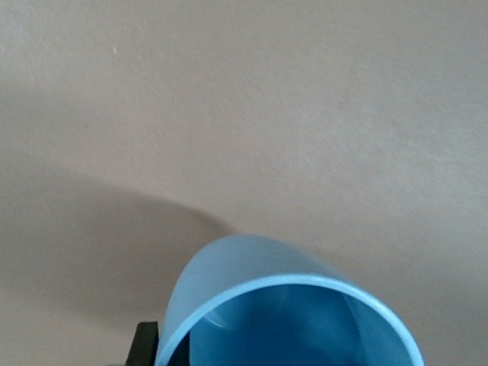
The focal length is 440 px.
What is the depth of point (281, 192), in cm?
23.5
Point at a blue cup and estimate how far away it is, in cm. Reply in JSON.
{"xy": [301, 360], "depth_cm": 19.4}
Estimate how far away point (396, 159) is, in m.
0.234
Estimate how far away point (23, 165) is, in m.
0.230
